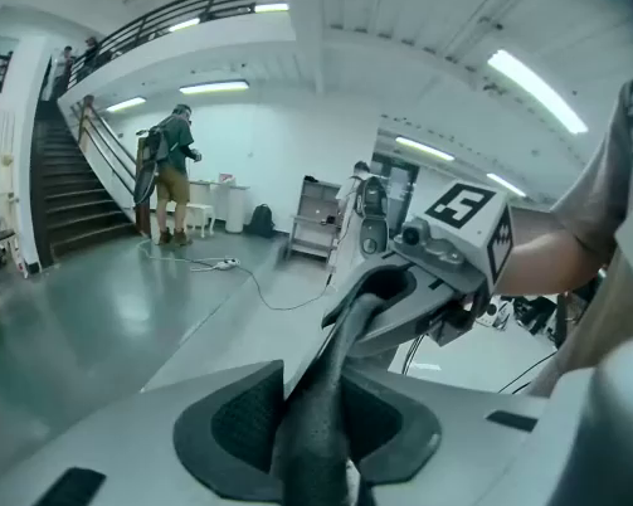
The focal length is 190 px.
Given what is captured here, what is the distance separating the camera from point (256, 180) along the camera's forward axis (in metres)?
2.959

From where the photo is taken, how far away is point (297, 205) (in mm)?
3065

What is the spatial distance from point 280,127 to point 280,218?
148.6cm

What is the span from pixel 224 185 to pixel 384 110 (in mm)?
3046

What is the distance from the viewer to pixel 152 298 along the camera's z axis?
948mm

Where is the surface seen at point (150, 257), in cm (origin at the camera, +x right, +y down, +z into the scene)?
(-157.9, 1.0, 143.2)

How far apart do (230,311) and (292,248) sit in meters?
2.027

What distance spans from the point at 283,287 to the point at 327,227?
1.288 metres

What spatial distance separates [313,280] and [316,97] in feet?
9.343

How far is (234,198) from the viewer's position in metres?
2.687

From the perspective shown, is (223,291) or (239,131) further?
(239,131)

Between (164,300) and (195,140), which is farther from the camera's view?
(195,140)

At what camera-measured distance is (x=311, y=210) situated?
9.886ft

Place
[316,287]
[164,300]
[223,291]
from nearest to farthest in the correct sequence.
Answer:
[164,300], [223,291], [316,287]

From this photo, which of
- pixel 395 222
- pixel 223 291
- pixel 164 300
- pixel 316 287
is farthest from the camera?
pixel 395 222

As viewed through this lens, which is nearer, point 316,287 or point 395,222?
point 316,287

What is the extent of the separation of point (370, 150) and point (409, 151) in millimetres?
2125

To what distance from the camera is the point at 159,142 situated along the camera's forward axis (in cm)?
140.6

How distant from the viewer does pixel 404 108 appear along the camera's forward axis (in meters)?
2.728

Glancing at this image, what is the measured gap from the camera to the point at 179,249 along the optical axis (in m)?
1.760

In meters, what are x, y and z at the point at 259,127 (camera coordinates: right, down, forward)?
(-0.879, -2.067, 2.751)

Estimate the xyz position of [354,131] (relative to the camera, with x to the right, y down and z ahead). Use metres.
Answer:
(0.615, -1.918, 2.758)

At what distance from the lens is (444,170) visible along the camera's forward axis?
15.161 ft
